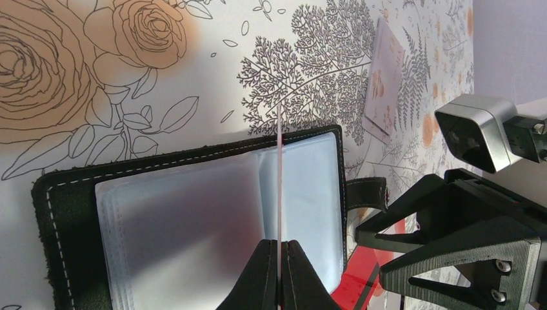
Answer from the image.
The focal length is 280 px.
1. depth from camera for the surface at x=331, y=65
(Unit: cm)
18.1 cm
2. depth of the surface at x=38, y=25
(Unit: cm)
7.7 cm
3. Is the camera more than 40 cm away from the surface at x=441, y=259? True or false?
false
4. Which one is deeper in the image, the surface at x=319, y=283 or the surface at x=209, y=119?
the surface at x=209, y=119
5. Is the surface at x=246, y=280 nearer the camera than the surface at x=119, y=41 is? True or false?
true
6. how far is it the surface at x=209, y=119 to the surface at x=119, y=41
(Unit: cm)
4.2 cm
